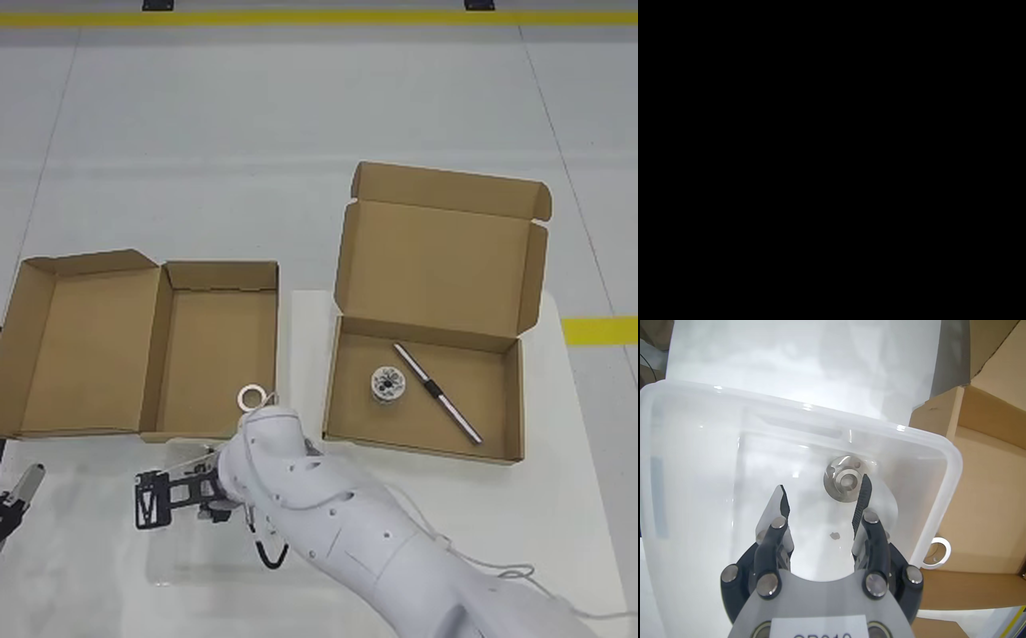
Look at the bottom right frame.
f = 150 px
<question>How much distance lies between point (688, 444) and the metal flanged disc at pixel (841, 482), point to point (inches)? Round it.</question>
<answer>8 inches</answer>
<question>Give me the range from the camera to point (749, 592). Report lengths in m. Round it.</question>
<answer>0.06 metres</answer>
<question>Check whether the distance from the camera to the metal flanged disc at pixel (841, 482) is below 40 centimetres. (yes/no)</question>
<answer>yes</answer>
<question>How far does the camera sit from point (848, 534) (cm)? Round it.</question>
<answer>20 centimetres</answer>
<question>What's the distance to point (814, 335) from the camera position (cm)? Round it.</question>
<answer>16 centimetres</answer>
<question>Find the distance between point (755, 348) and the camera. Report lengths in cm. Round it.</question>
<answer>16 centimetres</answer>
